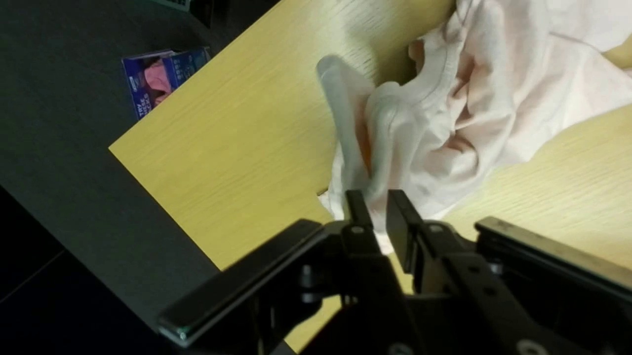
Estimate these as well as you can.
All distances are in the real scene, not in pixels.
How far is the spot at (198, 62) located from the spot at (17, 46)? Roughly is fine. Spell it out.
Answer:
Seventy-seven centimetres.
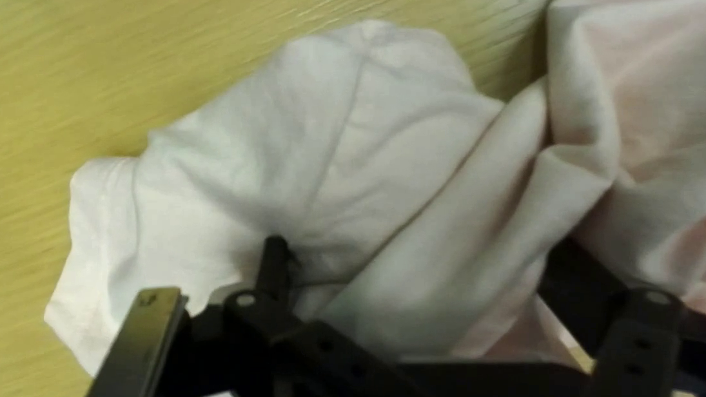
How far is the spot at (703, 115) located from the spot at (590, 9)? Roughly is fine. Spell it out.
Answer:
Five centimetres.
